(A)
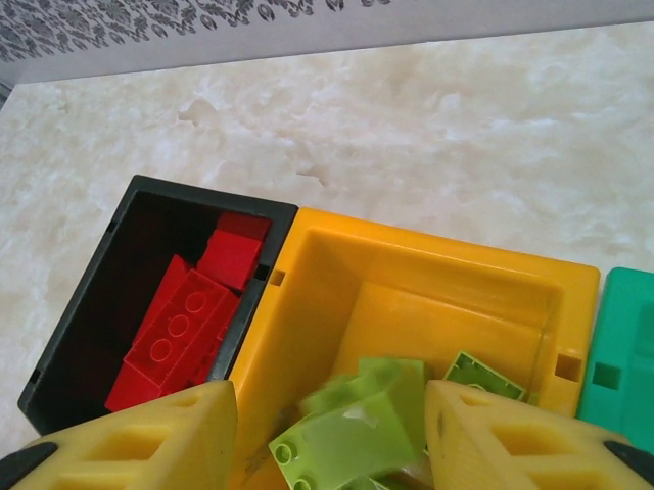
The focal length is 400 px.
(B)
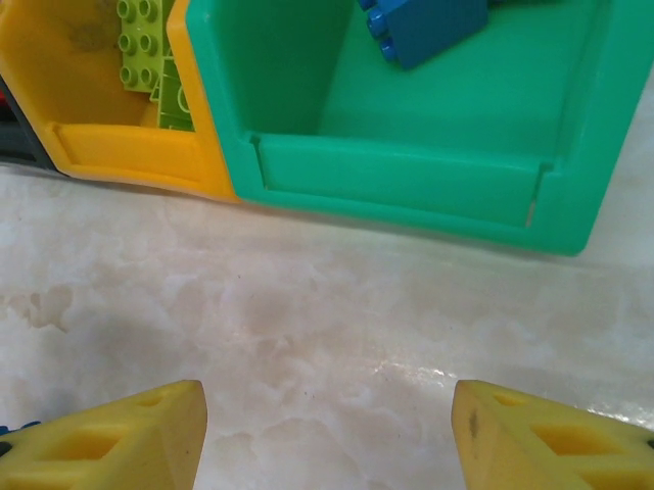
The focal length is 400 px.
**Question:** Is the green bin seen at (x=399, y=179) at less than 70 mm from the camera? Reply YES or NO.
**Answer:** NO.

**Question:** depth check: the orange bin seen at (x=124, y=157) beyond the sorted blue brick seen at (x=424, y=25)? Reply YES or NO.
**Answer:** YES.

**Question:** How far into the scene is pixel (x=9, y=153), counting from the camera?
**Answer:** 234 mm.

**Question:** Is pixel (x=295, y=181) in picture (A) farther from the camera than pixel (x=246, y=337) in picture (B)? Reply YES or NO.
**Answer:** YES.

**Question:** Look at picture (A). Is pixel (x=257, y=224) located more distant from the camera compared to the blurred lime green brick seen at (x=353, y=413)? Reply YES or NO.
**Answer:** YES.

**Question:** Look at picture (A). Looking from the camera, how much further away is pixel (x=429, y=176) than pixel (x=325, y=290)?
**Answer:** 52 mm.

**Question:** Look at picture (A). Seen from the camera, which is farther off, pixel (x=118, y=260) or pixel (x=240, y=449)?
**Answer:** Pixel (x=118, y=260).

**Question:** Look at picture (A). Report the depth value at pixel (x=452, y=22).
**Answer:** 273 mm.

